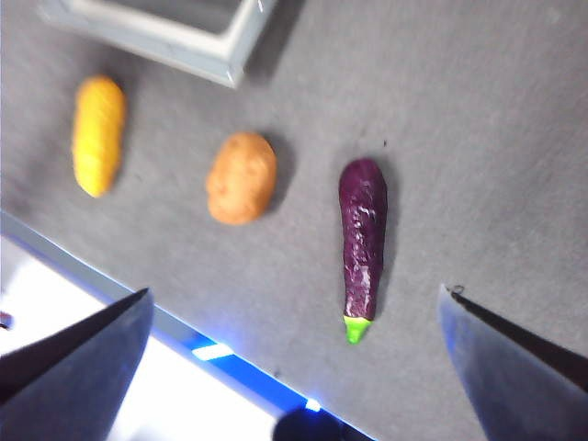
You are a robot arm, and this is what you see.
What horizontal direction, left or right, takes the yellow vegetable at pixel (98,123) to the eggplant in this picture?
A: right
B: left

A

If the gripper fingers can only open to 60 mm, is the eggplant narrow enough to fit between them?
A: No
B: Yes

B

